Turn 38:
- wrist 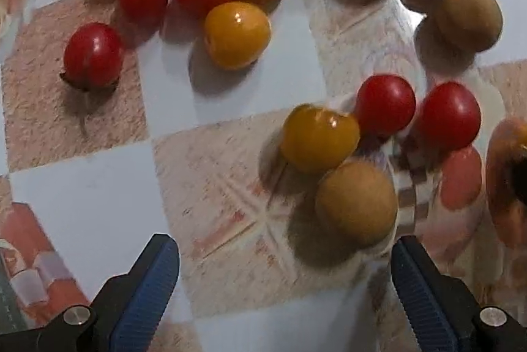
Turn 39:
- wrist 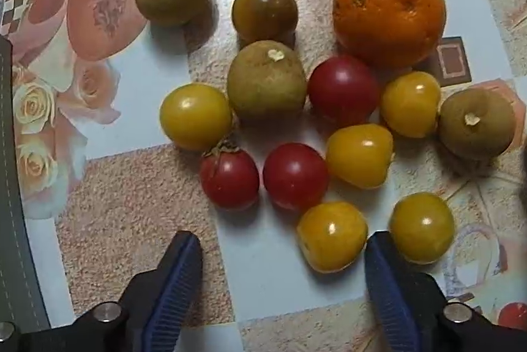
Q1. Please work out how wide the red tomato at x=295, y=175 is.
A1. 2cm

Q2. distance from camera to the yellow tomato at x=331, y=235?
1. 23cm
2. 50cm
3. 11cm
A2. 3

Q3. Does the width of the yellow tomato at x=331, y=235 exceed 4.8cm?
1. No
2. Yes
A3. 1

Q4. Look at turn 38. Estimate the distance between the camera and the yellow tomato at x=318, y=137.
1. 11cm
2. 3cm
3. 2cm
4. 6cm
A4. 1

